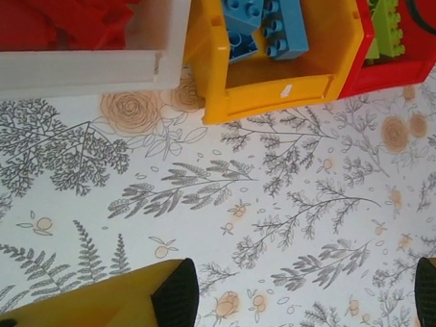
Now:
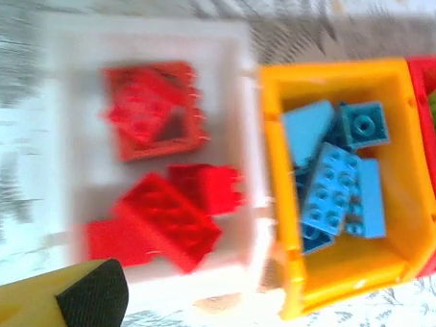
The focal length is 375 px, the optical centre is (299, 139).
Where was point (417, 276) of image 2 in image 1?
[340, 94]
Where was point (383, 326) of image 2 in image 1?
[311, 155]
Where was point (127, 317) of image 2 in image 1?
[21, 124]
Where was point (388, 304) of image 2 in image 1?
[315, 135]
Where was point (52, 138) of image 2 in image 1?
out of view
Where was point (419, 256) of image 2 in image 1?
[342, 59]
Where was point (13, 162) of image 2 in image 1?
out of view
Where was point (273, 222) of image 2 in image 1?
out of view
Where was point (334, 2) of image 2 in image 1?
out of view
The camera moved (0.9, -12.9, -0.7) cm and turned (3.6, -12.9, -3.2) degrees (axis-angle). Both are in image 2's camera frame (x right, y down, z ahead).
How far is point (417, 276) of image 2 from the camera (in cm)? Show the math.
Match in image 1: (340, 94)
Lens distortion: small
Without the rotation = (340, 94) rotated by (-3.6, 12.9, 3.2) degrees = (431, 121)
Parallax in y = 121 - 276 = -155 px
Pixels from centre = 121 - 139 = -18 px
Depth = (focal length * move down - pixels from centre * move ahead) / parallax = (375 * (-12.9) - (-18) * (-0.7)) / (-155) = (-4837.5 - 12.6) / (-155) = -4850.1 / (-155) = 31.3 cm
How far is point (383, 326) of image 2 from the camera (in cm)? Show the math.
Match in image 1: (311, 155)
Lens distortion: small
Without the rotation = (311, 155) rotated by (-3.6, 12.9, 3.2) degrees = (396, 183)
Parallax in y = 183 - 326 = -143 px
Pixels from centre = 183 - 139 = 44 px
Depth = (focal length * move down - pixels from centre * move ahead) / parallax = (375 * (-12.9) - 44 * (-0.7)) / (-143) = (-4837.5 - (-30.8)) / (-143) = -4806.7 / (-143) = 33.6 cm
